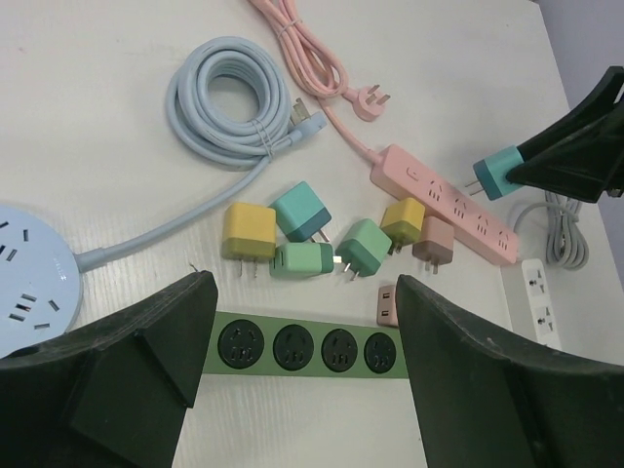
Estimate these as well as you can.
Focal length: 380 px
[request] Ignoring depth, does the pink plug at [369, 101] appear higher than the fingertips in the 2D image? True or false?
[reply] True
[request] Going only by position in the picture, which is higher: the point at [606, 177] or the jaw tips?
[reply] The point at [606, 177]
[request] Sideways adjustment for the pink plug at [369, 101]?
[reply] 6.0 centimeters right
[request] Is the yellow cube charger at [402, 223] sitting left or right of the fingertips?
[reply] Right
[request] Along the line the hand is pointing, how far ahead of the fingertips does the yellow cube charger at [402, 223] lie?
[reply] 17.4 centimeters
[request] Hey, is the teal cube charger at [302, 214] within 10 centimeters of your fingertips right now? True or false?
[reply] False
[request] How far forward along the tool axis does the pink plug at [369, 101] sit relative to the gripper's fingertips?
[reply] 30.7 centimeters
